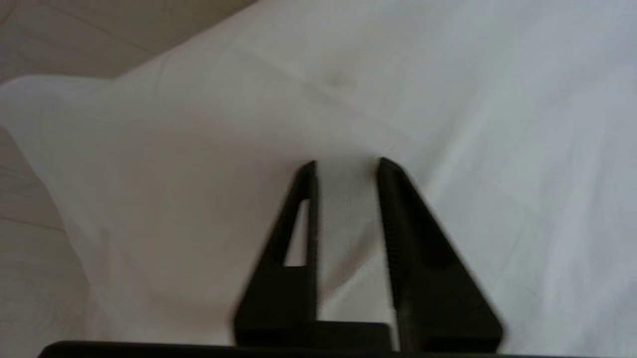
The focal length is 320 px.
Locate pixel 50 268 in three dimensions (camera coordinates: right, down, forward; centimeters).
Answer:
(-43.0, 13.3, 51.1)

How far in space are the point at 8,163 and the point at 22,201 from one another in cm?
6.4

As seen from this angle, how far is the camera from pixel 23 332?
480mm

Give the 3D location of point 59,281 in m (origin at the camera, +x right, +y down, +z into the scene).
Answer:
(-0.417, 0.154, 0.514)

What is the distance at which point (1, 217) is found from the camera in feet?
1.62

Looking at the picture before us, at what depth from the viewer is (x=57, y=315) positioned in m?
0.50

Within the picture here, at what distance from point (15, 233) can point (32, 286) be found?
0.09 metres

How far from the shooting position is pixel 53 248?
519 millimetres

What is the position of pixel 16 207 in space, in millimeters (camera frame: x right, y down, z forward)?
(-478, 36, 506)

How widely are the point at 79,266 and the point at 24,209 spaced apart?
123 millimetres

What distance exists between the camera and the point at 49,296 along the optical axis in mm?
503

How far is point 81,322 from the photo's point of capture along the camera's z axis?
516 millimetres

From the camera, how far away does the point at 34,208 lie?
20.35 inches

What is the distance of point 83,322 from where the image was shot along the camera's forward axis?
1.700 ft

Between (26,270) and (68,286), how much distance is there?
0.06m

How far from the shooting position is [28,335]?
482 mm
